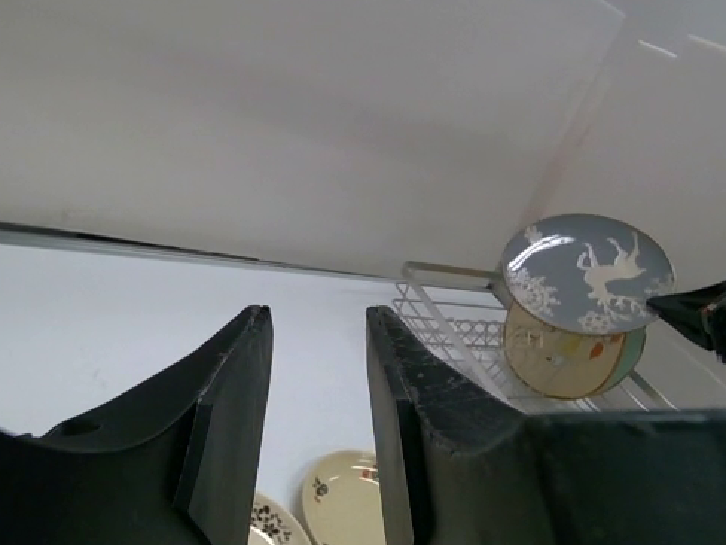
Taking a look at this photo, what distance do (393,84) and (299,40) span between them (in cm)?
16.3

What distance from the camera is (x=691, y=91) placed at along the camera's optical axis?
90.5cm

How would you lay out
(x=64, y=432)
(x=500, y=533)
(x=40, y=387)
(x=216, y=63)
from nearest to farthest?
(x=500, y=533) → (x=64, y=432) → (x=40, y=387) → (x=216, y=63)

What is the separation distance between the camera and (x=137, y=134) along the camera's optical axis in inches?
28.56

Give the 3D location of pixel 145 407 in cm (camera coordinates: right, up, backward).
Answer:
(-3.1, -1.9, -8.2)

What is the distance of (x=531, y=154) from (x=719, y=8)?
0.423 meters

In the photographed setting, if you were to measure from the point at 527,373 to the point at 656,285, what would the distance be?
0.799 feet

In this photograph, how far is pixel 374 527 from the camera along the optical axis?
568 millimetres

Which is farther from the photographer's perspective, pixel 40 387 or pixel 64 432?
pixel 40 387

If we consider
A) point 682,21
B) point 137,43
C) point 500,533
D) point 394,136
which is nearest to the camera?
point 500,533

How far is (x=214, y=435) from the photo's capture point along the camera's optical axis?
8.9cm

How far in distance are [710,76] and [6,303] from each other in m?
1.006

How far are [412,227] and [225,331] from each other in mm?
921

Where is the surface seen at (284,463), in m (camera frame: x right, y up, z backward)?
(-0.079, -0.193, -0.591)

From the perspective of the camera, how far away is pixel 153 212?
0.797 metres

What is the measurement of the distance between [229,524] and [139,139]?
0.716m

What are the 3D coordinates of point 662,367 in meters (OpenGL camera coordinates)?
(0.468, -0.147, -0.930)

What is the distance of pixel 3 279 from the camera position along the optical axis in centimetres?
63.3

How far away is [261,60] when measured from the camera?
0.739m

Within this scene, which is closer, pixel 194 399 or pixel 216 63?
pixel 194 399

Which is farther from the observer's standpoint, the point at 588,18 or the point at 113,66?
the point at 588,18

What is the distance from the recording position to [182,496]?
0.233ft

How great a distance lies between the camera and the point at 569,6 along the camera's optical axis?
35.39 inches
